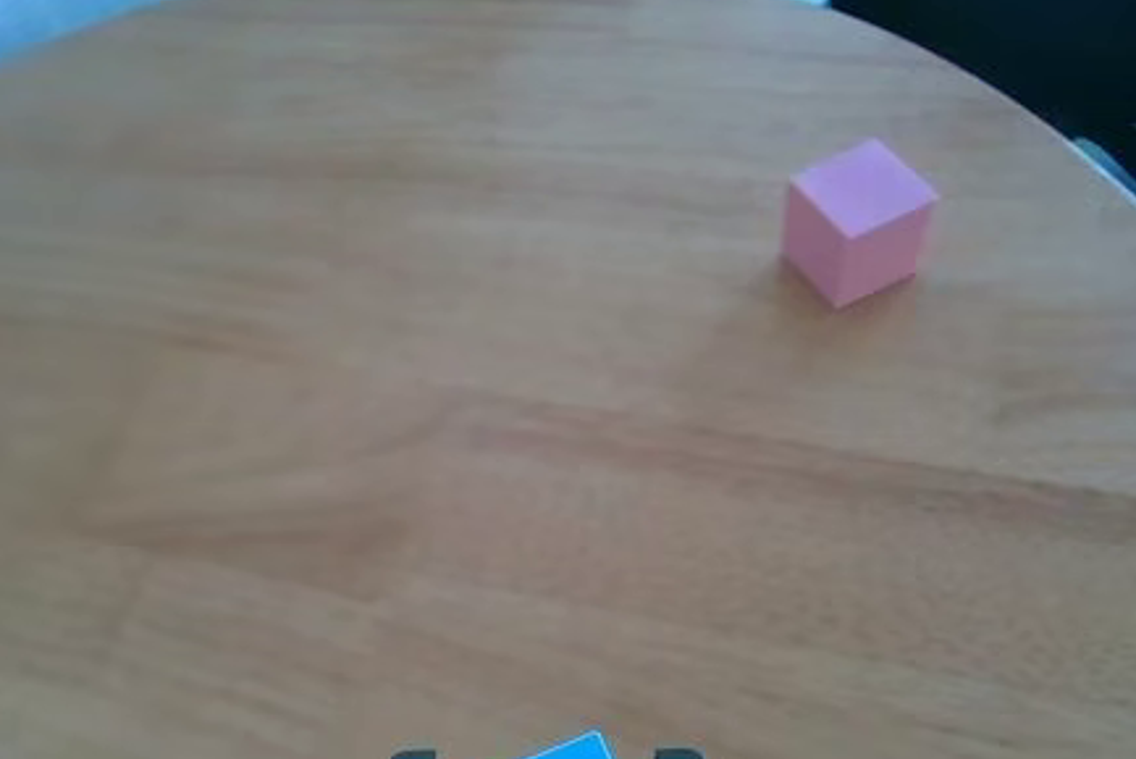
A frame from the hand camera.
### What's the distance from my viewpoint to the pink block seen at (859, 214)? [cm] Digits only.
29.0

### Width of the pink block seen at (859, 214) please. [cm] Digits only.
4.4

